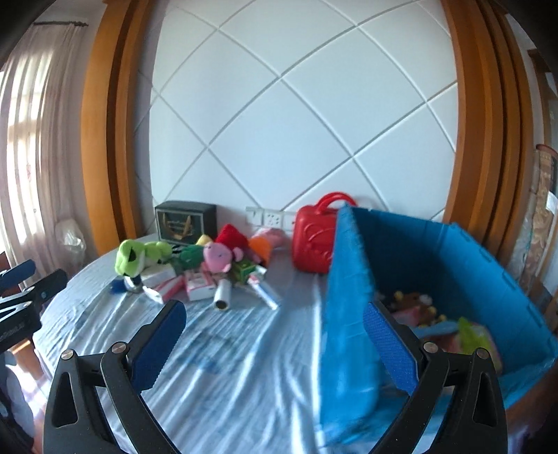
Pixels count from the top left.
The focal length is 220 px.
Suppose a gust pushed the green plush frog leftward in the camera's view. Would that bring it nearer to the white roll side to side?
No
If the wrist turned the camera away from the green plush frog, would it be turning left or right?
Right
